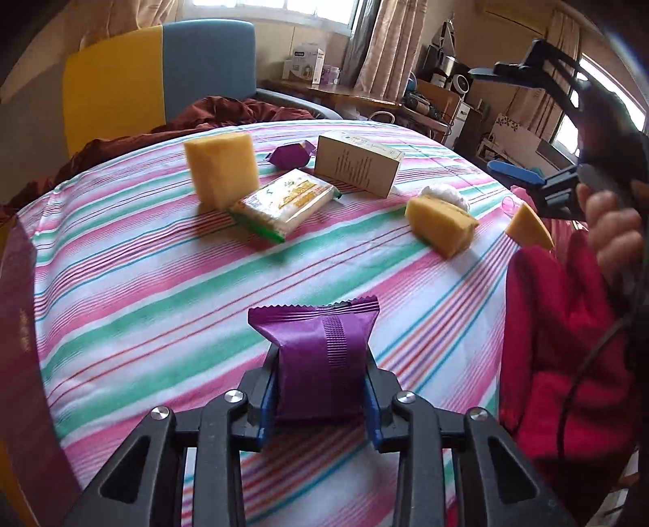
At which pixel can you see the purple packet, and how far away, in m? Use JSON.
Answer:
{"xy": [321, 357], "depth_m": 0.091}

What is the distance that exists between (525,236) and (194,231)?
0.412 meters

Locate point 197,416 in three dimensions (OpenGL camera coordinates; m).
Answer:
(-0.041, -0.045, -0.068)

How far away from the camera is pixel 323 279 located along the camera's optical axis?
0.561ft

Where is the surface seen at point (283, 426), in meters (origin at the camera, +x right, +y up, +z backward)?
(-0.017, -0.068, -0.103)

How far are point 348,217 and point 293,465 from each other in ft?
0.672

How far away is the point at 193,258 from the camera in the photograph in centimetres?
16.2

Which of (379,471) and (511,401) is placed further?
(511,401)

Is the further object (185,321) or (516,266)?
(516,266)

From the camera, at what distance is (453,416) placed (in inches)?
2.65

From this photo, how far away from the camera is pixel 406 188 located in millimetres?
303

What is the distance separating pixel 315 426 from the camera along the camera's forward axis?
4.18 inches

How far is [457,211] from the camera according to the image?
21.6 centimetres

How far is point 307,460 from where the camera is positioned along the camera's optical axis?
94 millimetres

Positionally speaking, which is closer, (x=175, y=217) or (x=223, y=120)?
(x=175, y=217)

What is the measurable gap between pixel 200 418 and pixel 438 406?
0.125 metres

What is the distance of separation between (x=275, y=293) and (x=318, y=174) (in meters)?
0.190

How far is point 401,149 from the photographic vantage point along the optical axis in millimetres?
432
